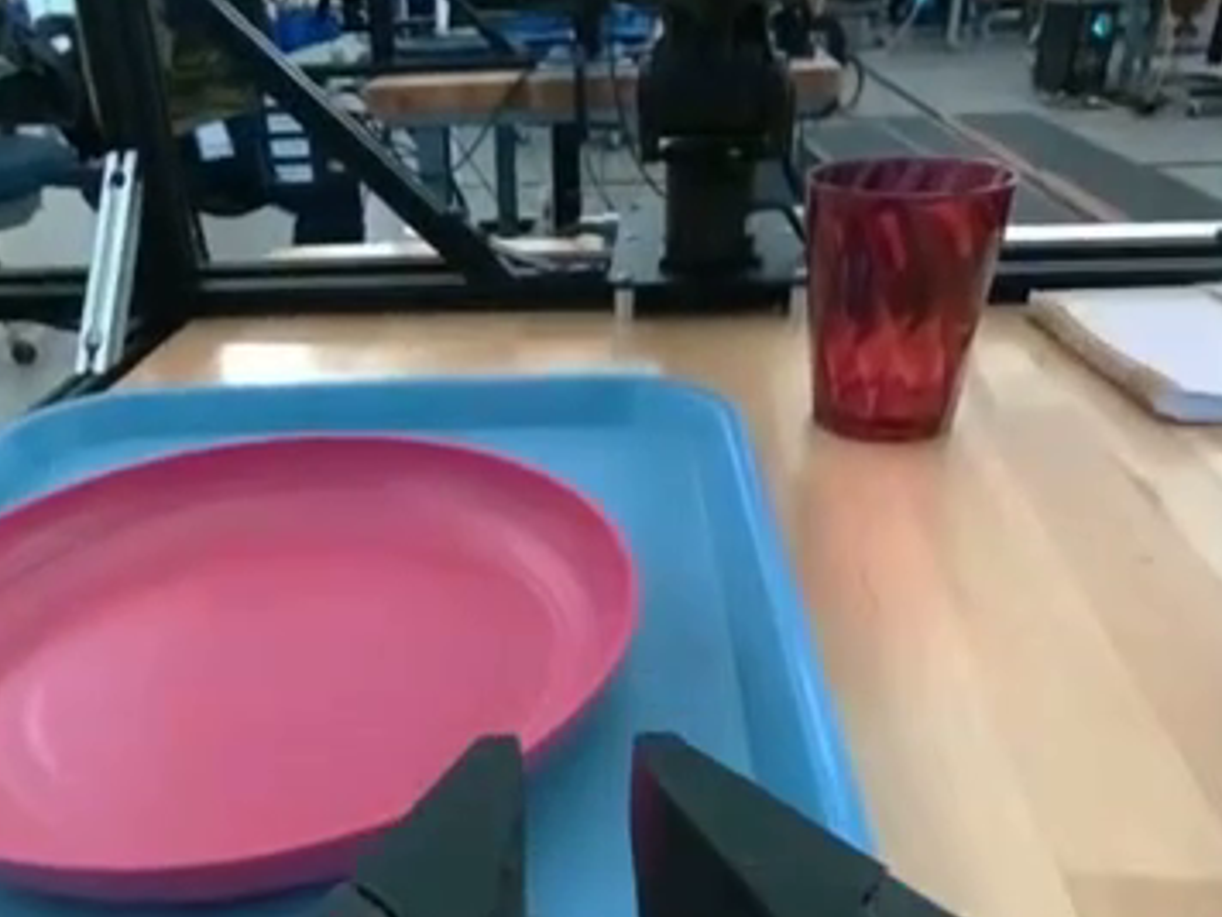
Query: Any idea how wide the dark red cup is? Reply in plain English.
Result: Maybe 74mm.
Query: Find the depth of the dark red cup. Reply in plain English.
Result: The camera is 460mm from the dark red cup.
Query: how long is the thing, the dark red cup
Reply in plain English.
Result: About 125mm, I think.
